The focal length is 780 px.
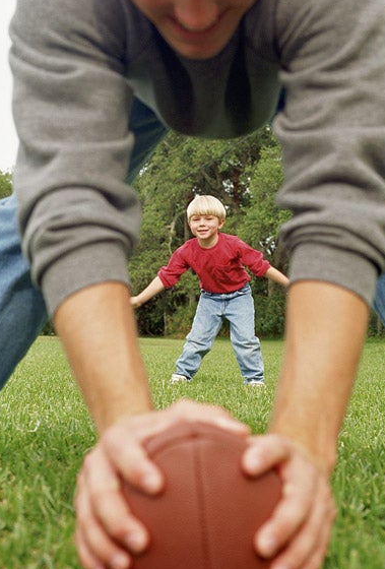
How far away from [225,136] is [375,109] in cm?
86

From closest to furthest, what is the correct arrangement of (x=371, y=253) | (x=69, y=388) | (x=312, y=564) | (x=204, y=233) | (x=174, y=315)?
1. (x=312, y=564)
2. (x=371, y=253)
3. (x=69, y=388)
4. (x=204, y=233)
5. (x=174, y=315)

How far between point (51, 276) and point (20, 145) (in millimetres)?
386

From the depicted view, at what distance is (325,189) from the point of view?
1.66 metres

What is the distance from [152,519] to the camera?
4.32ft

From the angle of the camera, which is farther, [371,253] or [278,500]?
[371,253]

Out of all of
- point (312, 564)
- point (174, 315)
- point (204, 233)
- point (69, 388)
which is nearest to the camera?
point (312, 564)

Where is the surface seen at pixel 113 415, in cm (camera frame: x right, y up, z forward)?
(-15, -24, 146)

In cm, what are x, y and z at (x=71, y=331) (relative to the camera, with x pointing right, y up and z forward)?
(-24, -9, 157)

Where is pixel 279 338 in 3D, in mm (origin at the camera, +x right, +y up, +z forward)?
(4258, -2648, 38205)

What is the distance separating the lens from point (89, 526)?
4.25 feet

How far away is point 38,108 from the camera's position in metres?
1.79

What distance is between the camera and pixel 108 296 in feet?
5.18

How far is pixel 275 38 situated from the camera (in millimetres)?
1871

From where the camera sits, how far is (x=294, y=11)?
1.77m

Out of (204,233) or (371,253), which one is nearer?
(371,253)

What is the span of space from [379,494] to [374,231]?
115cm

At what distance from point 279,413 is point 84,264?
49cm

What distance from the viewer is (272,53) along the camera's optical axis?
1929 millimetres

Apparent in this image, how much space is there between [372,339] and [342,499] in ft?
102

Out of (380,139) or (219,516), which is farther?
(380,139)

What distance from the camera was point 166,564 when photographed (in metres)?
1.32

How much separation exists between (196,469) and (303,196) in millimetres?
642
